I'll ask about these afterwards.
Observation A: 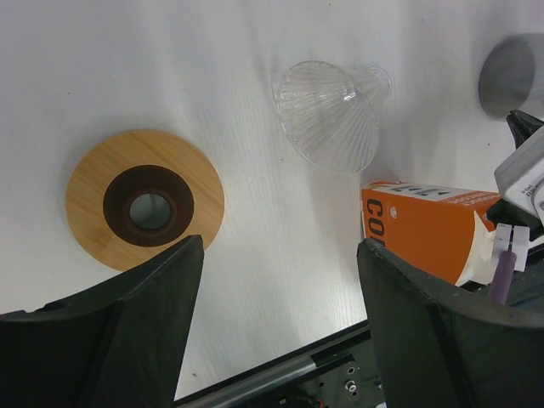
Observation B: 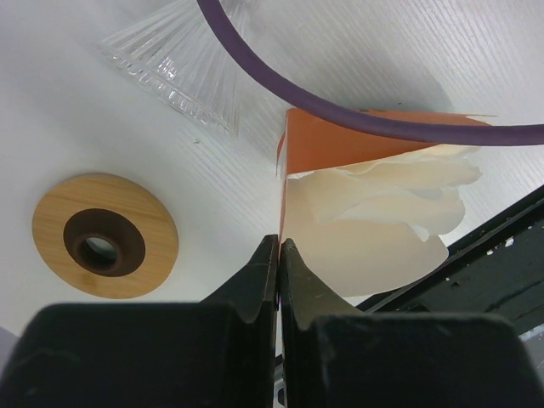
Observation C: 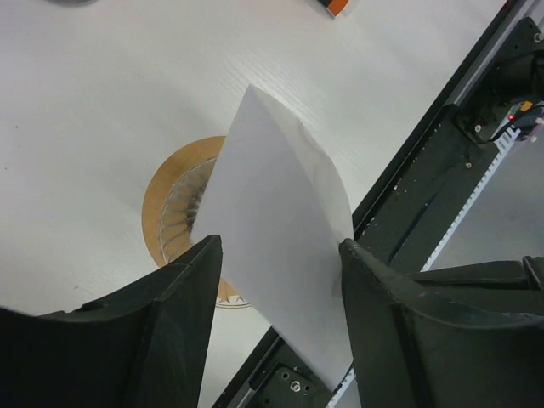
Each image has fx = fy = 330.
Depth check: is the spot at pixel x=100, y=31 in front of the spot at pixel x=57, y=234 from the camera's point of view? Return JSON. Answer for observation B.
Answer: {"result": true}
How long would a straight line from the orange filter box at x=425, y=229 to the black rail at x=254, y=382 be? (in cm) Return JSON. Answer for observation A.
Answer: {"result_cm": 25}
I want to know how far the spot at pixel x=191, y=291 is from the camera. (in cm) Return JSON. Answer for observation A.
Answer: {"result_cm": 13}
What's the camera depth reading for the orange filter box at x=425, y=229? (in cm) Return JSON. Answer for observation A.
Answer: {"result_cm": 26}
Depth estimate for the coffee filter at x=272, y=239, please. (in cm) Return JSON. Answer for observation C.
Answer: {"result_cm": 15}
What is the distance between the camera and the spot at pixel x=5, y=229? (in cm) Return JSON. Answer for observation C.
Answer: {"result_cm": 32}
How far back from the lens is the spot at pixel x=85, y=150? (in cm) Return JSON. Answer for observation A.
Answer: {"result_cm": 25}
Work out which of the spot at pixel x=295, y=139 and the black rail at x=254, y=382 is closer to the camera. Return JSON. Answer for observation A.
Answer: {"result": "spot at pixel x=295, y=139"}
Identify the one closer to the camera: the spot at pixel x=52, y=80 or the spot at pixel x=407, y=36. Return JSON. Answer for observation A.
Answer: {"result": "spot at pixel x=52, y=80"}
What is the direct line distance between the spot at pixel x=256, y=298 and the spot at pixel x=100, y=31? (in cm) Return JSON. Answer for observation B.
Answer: {"result_cm": 23}
